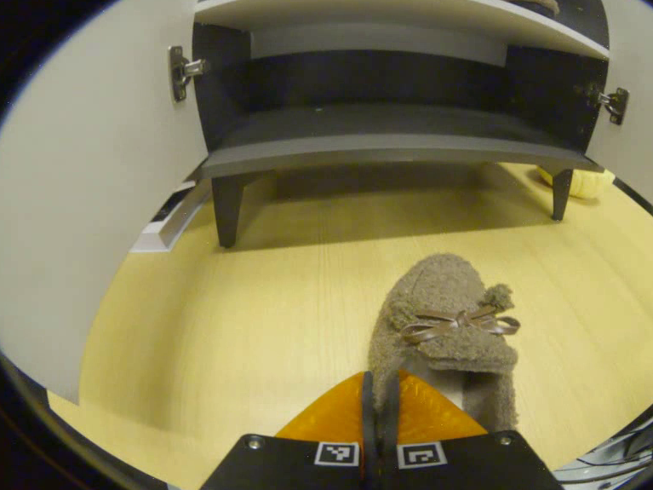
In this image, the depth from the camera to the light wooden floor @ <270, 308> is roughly 0.25 m.
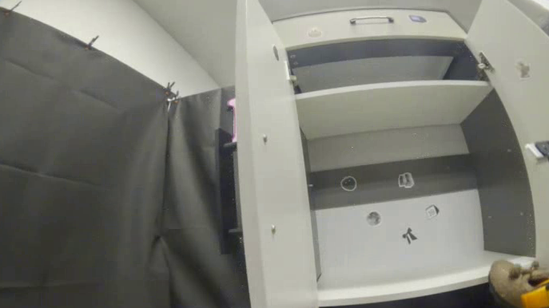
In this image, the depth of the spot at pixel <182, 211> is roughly 1.13 m.
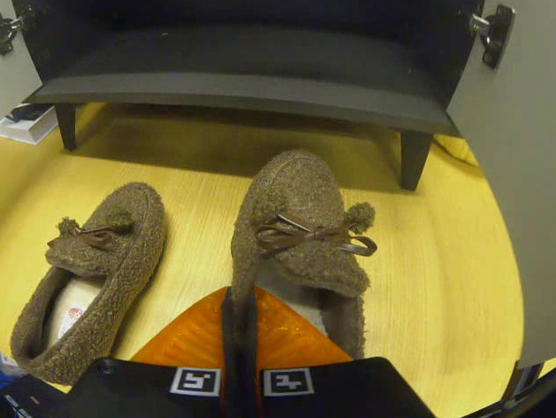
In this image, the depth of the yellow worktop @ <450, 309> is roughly 0.22 m.
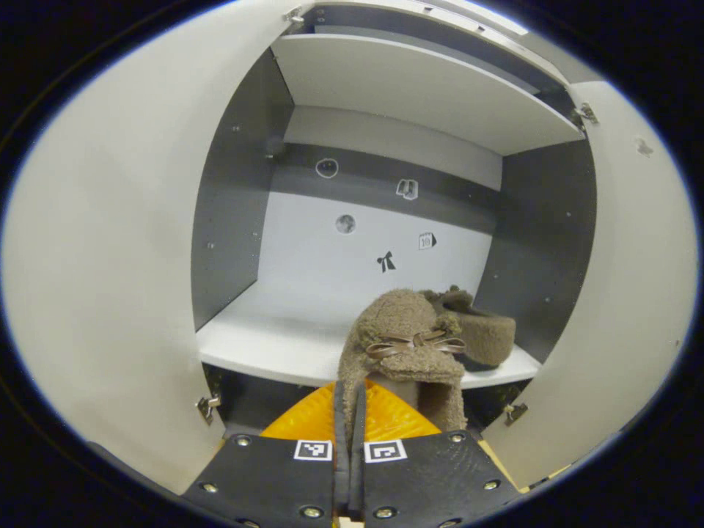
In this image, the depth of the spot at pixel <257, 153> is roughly 0.30 m.
